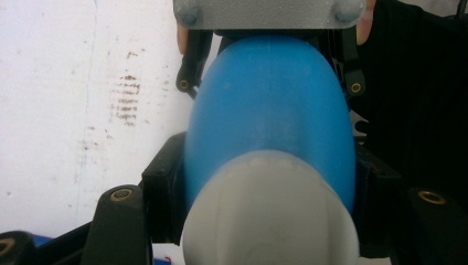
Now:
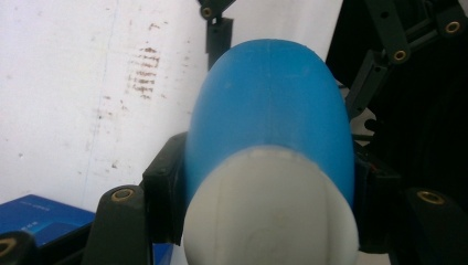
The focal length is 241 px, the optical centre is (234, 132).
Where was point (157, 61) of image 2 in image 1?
[137, 88]
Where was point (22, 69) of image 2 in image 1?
[5, 107]
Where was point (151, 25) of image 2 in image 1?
[129, 54]
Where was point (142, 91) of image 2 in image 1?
[126, 118]
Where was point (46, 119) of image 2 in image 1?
[33, 155]
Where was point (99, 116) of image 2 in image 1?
[85, 147]
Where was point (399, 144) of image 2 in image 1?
[387, 145]
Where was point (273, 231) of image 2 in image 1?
moved
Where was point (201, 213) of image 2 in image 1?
moved
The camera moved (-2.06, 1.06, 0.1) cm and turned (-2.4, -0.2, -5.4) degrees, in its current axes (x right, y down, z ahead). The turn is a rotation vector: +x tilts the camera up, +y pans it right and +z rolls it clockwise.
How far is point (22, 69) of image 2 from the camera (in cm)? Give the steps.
In image 1: (5, 107)
Lens distortion: small
Corrected for the turn = (5, 107) rotated by (2.4, 0.2, 5.4) degrees = (9, 75)
Disparity in x = 9 - 22 = -13 px
Pixels from centre = 9 - 234 = -225 px
Depth = (focal length * move right - pixels from centre * move ahead) / disparity = (241 * (-2.06) - (-225) * 0.1) / (-13) = (-496.46 - (-22.5)) / (-13) = -473.96 / (-13) = 36.5 cm
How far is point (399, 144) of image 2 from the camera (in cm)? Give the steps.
In image 1: (387, 145)
Lens distortion: small
Corrected for the turn = (387, 145) rotated by (2.4, 0.2, 5.4) degrees = (386, 149)
Disparity in x = 386 - 399 = -13 px
Pixels from centre = 386 - 234 = 152 px
Depth = (focal length * move right - pixels from centre * move ahead) / disparity = (241 * (-2.06) - 152 * 0.1) / (-13) = (-496.46 - 15.2) / (-13) = -511.66 / (-13) = 39.4 cm
